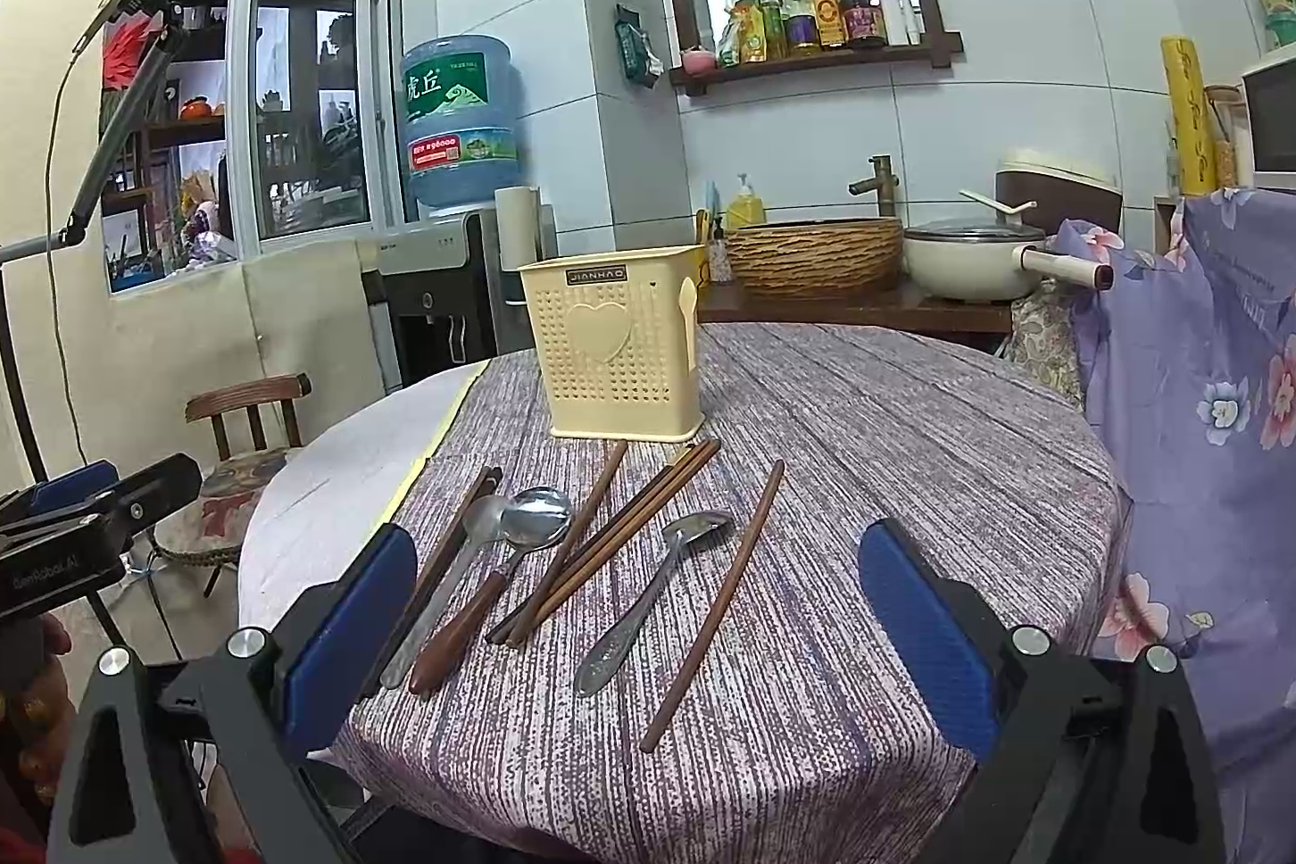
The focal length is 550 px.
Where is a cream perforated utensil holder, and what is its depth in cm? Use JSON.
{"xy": [619, 354], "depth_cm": 44.4}
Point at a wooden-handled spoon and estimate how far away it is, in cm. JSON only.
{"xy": [499, 577], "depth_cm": 27.5}
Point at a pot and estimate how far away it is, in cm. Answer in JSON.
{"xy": [976, 256], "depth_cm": 74.9}
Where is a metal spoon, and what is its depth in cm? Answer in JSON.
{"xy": [617, 646], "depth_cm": 22.6}
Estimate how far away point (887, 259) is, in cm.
95.8
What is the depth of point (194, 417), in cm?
73.6
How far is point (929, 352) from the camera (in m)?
0.597
